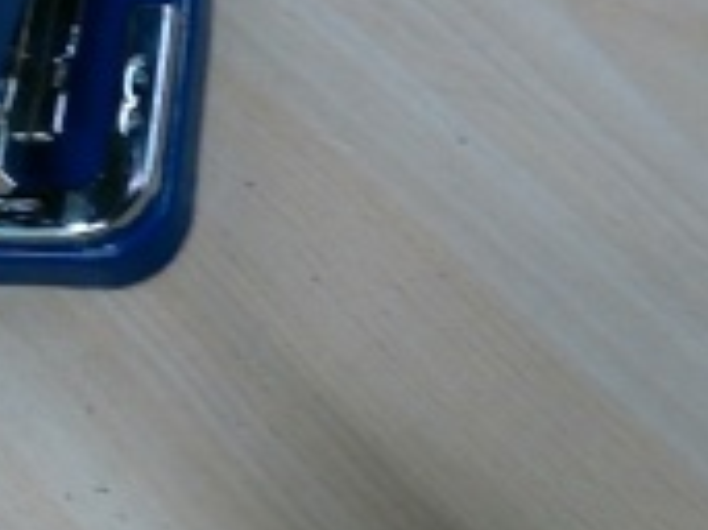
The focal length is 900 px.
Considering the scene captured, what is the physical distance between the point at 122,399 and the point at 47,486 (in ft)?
0.067

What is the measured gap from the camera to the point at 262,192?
0.169 m

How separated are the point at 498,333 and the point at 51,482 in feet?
0.274

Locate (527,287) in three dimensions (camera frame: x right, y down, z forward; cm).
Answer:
(3.0, 0.4, 16.0)

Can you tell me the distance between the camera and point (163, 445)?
0.156 m

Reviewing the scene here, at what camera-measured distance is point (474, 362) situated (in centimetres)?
15.7

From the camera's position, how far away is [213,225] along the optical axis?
0.550ft

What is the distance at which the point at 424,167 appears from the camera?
6.63 inches

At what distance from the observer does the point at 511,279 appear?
0.161 metres

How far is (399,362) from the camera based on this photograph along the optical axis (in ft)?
0.517

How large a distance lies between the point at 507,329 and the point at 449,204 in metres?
0.025

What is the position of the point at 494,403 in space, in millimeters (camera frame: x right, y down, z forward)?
(24, 24, 154)

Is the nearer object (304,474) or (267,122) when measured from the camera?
(304,474)

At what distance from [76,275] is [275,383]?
42 millimetres

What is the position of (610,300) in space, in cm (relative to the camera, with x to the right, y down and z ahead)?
(4.4, 0.6, 15.8)

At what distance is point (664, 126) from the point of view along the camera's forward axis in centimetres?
16.7

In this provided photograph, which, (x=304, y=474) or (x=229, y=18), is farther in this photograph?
(x=229, y=18)

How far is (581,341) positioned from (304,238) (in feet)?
0.171

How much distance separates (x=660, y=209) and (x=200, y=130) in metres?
0.085

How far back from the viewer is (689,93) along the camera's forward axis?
169 mm
